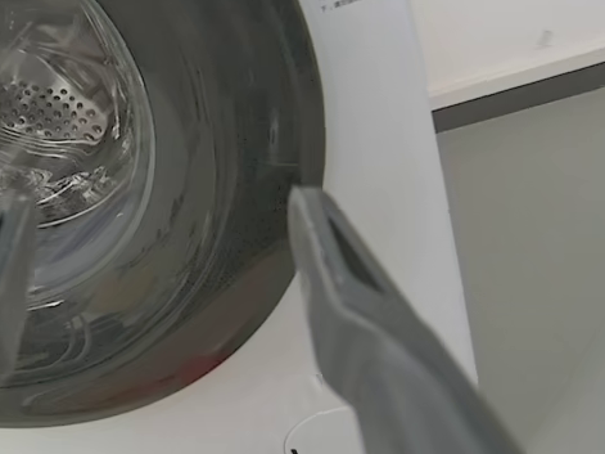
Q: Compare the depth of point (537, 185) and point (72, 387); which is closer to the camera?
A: point (72, 387)
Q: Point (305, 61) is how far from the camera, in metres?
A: 0.325 m
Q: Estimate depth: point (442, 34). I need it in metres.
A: 1.017 m
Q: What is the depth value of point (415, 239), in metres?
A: 0.468 m
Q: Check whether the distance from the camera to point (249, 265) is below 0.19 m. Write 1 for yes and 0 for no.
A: 0
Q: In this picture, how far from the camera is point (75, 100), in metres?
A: 0.425 m
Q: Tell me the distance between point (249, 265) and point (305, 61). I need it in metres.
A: 0.139 m
